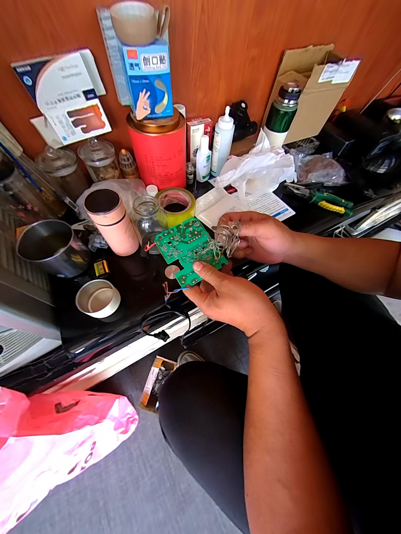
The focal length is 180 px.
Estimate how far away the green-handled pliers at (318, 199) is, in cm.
54.1
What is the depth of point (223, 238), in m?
0.243
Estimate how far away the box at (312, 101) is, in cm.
54.9
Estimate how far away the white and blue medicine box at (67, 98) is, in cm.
34.7
